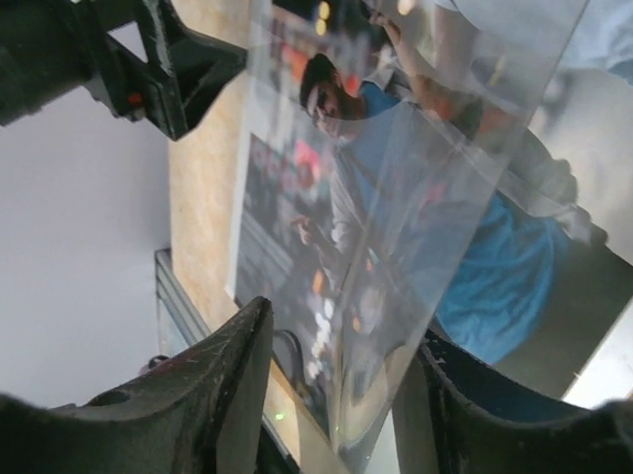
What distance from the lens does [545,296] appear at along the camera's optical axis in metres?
0.174

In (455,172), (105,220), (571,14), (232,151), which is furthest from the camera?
(105,220)

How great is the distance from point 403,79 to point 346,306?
0.138m

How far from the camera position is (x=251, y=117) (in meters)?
0.352

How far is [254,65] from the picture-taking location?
1.093 feet

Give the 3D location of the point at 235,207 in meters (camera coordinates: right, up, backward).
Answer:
(-0.068, 0.025, -0.408)

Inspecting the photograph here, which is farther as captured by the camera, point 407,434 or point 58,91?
point 58,91

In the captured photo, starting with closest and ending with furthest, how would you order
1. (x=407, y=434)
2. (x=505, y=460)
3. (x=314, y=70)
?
(x=505, y=460), (x=407, y=434), (x=314, y=70)

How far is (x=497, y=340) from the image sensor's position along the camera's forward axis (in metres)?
0.196

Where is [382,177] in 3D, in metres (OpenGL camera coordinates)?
(0.034, 0.030, -0.242)

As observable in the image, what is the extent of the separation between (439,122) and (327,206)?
10.1cm

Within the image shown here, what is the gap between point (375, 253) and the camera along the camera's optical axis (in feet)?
0.844

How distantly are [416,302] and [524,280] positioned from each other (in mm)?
65

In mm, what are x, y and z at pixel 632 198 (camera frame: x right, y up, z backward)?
(99, 12, -142)

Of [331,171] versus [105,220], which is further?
[105,220]

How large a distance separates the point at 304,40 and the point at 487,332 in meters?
0.192

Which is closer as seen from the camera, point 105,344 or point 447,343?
point 447,343

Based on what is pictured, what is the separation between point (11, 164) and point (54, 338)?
0.803 feet

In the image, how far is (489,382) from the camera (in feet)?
0.263

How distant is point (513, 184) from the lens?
0.582ft

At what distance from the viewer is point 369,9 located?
227 millimetres

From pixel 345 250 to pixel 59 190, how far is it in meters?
0.418

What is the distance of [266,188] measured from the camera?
35.1 centimetres
